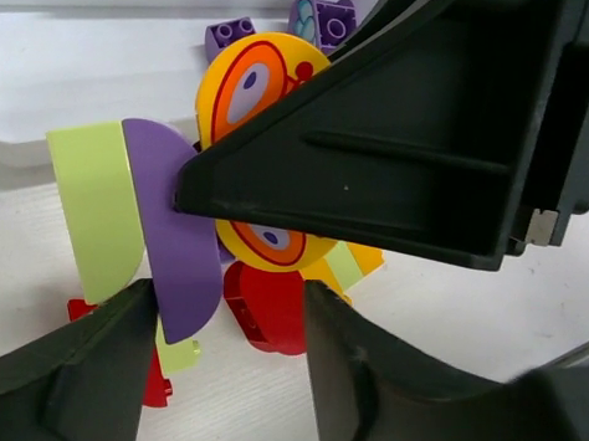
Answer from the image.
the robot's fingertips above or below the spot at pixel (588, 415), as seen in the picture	above
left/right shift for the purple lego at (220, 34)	left: 1.5 centimetres
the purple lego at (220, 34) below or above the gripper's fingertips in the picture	above
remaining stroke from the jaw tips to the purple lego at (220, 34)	20.3 centimetres
